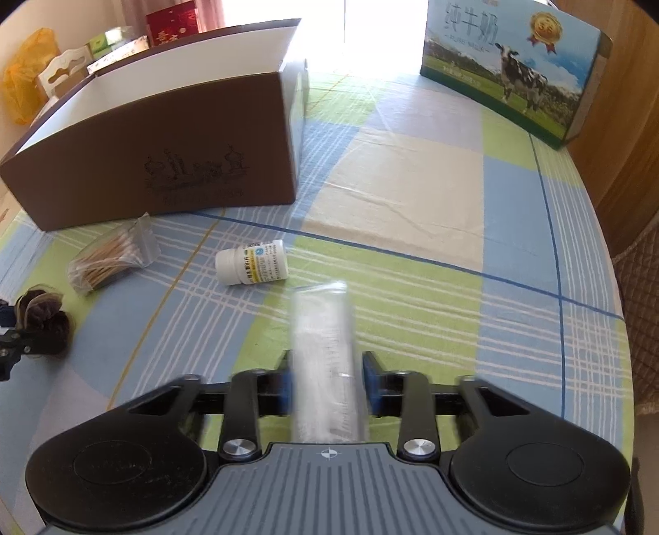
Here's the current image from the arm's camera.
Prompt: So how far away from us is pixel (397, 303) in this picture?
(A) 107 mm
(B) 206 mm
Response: (B) 206 mm

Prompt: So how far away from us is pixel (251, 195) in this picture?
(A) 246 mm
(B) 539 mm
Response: (A) 246 mm

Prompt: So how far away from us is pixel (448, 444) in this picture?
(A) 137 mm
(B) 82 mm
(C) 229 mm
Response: (A) 137 mm

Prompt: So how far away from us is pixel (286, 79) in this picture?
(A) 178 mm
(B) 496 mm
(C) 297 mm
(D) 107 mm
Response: (A) 178 mm

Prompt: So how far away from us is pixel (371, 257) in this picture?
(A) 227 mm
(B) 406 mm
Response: (A) 227 mm

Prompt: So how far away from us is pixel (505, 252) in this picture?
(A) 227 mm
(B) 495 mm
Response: (A) 227 mm

